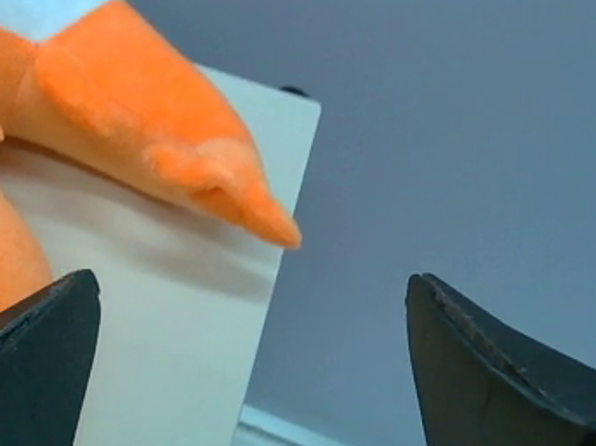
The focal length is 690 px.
Q1. Is my end effector aligned on the cream board located at x=186, y=282 inside 4.2 centimeters? Return a boolean.
A1. False

